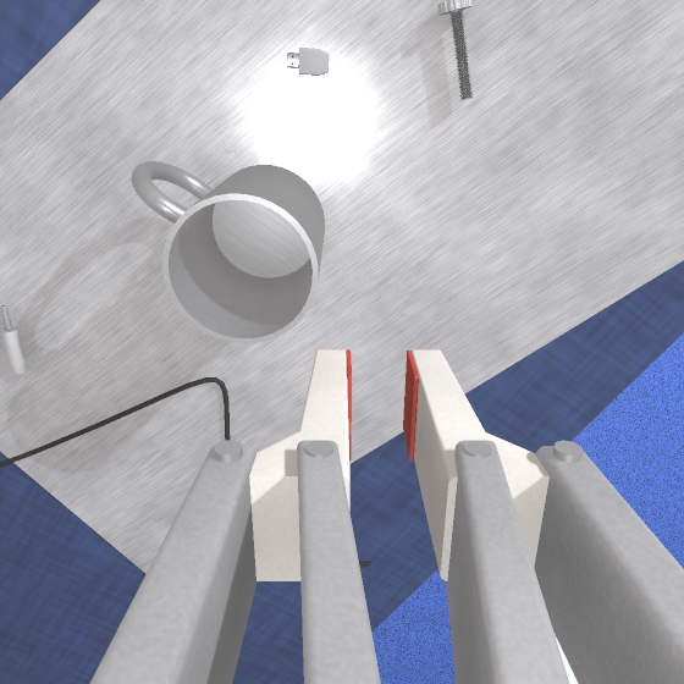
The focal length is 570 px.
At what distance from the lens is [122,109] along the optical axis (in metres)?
0.35

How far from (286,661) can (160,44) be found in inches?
21.27

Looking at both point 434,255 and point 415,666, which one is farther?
point 415,666

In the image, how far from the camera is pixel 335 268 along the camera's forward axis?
0.39 m

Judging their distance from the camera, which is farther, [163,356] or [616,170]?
[163,356]

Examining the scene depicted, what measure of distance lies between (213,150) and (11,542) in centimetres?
38.7

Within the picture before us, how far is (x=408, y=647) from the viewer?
165.9cm

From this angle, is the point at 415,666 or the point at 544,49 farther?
the point at 415,666

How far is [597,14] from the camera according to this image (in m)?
0.33

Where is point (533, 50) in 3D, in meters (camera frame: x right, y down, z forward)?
(0.113, -0.173, 0.338)

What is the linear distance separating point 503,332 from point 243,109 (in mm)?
233

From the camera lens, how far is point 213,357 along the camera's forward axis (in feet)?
1.39

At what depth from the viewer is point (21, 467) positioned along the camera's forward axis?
1.521ft

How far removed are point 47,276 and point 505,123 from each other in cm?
32.3

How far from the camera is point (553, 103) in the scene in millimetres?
350

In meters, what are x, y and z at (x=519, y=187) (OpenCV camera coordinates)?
(0.116, -0.101, 0.371)

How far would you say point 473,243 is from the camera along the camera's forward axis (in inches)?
15.21

